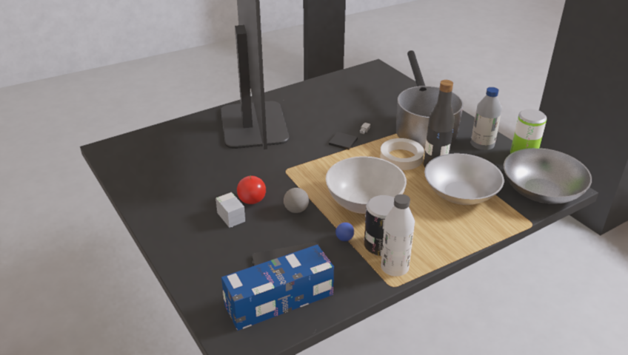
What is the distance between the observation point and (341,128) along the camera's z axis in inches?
67.84

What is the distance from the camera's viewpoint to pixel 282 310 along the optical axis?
3.880 ft

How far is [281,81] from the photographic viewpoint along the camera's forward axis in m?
3.846

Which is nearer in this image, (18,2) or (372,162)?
(372,162)

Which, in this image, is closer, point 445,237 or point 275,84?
point 445,237

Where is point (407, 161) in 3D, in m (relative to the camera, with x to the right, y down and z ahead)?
(0.230, -0.039, 1.552)

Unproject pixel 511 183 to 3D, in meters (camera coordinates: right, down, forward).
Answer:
(0.453, 0.013, 1.448)

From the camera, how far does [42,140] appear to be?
10.872 feet

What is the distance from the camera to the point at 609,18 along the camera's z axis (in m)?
2.340

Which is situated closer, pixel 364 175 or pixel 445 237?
pixel 445 237

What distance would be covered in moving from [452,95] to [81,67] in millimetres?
2943

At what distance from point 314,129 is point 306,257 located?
58.8cm

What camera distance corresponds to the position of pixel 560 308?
237.7 centimetres

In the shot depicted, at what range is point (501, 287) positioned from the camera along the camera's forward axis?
2.463m

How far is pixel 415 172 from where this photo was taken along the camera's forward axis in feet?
5.102

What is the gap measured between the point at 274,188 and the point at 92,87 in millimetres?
2652

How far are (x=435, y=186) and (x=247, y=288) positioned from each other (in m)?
0.563

